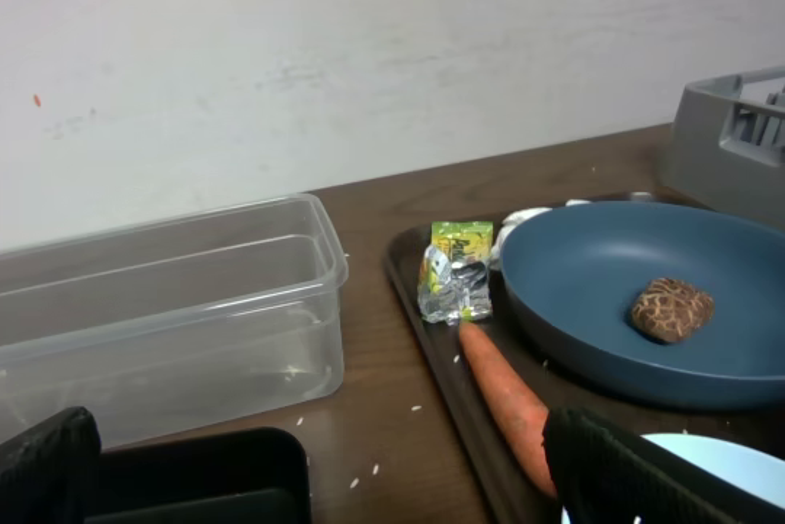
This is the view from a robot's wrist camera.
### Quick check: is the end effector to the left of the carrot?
Yes.

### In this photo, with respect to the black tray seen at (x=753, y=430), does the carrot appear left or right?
Left.

